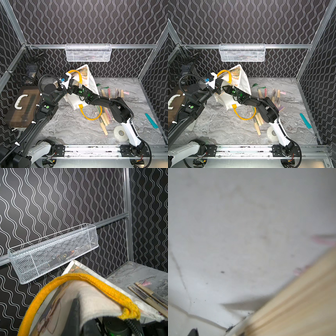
Input: Could you check if the spot at pixel (215, 225) is closer to the camera than 3.2 inches? True or false?
Output: True
Input: Give the depth of the spot at pixel (218, 236) relative to the camera. Spell it out.
Output: Two inches
Input: The spot at pixel (213, 235) — depth? Spell it out.
Output: Two inches
